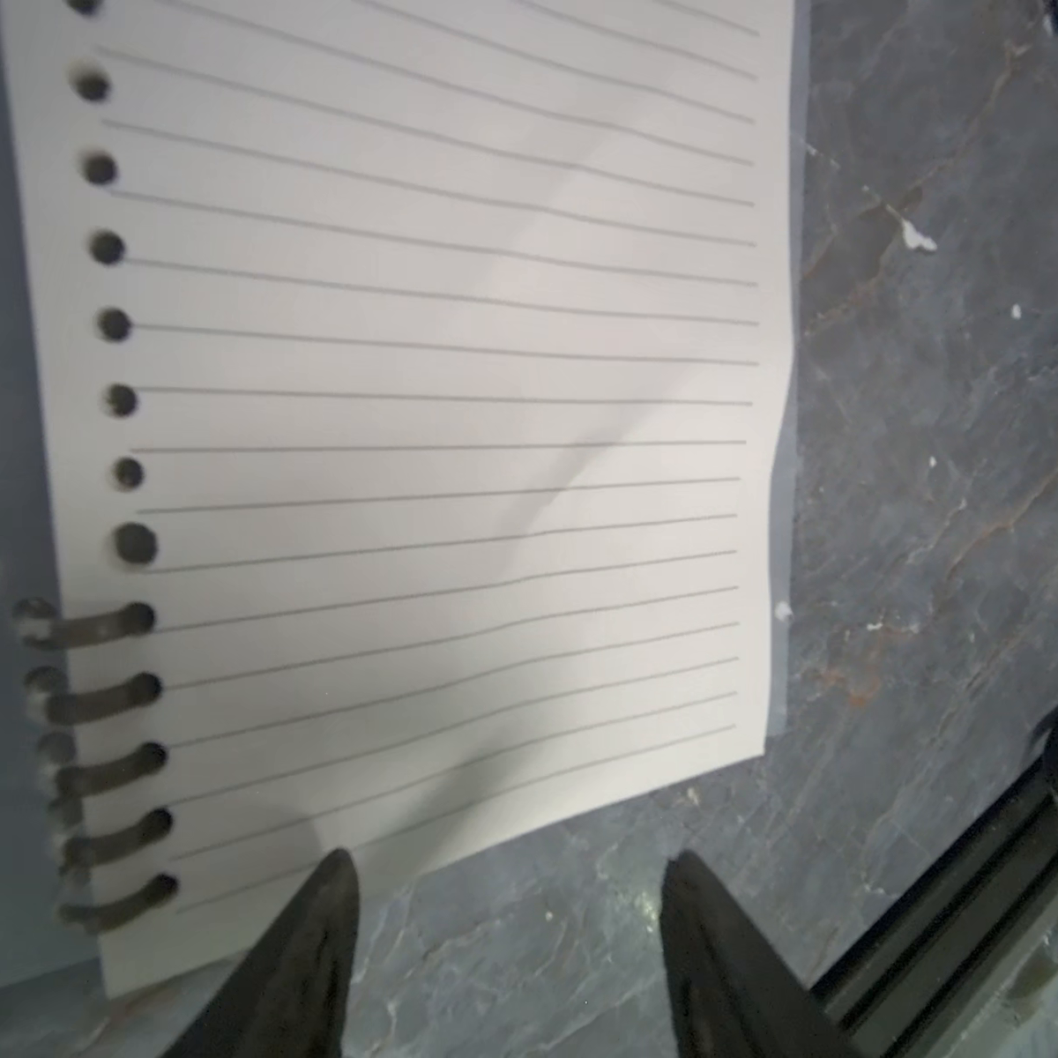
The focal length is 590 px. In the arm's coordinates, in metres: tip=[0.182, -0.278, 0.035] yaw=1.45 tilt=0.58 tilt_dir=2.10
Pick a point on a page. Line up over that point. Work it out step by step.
Page: at (411, 266)
Where the gripper would land: (452, 784)
Offset right in the picture ≈ -0.006 m
Offset up in the picture ≈ 0.093 m
Picture right, in the arm's axes = (cos(yaw), sin(yaw)) = (cos(1.45), sin(1.45)) = (0.121, 0.993)
Picture up, in the arm's axes = (-sin(yaw), cos(yaw)) = (-0.993, 0.121)
Move = offset right × picture right + offset up × picture up = -0.006 × (0.121, 0.993) + 0.093 × (-0.993, 0.121) = (-0.093, 0.005) m
New position = tip + move = (0.182, -0.278) + (-0.093, 0.005) = (0.089, -0.273) m
Distance to move = √((-0.093)² + 0.005²) = 0.093 m
Lined up before moving (within 0.02 m)? 0.093 ≥ 0.02, so no
